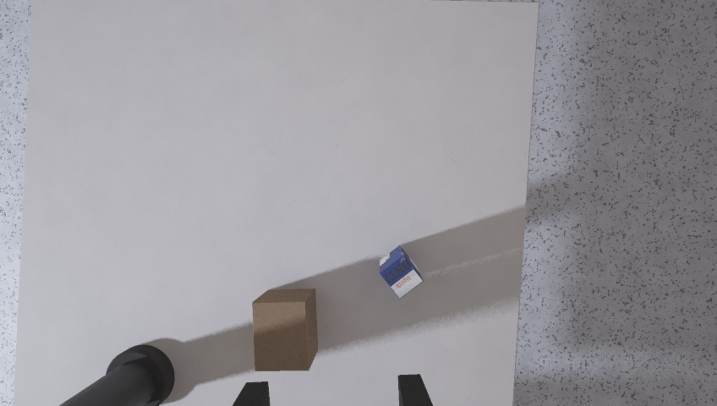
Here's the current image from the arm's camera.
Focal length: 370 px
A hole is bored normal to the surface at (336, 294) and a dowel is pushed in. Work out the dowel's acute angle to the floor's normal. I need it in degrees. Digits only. 0
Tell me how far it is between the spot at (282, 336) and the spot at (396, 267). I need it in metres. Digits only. 0.164
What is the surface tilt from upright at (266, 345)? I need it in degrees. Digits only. 90
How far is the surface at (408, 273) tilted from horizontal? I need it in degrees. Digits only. 0
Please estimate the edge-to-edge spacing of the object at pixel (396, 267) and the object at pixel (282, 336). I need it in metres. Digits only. 0.096
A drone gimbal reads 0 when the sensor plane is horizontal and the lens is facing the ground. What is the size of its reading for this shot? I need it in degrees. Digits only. 4
